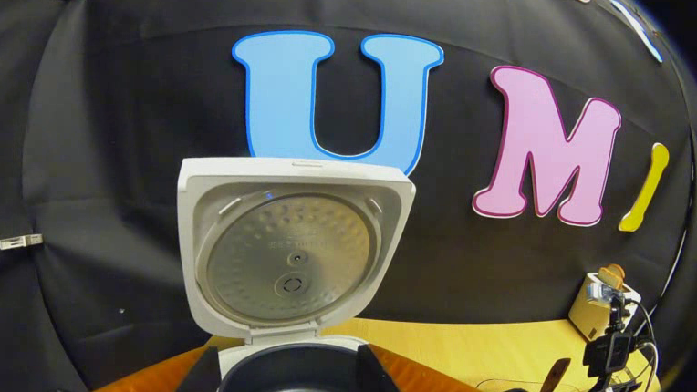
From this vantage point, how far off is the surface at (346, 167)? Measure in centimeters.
Estimated at 29.9 cm.
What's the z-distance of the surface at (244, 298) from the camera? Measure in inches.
Looks like 11.4 in.
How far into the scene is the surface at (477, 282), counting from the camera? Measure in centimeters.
The surface at (477, 282) sits about 56.7 cm away.
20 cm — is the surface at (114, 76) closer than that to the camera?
No.
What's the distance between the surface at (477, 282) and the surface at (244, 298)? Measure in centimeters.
Looks like 49.1 cm.
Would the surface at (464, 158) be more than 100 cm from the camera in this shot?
No.
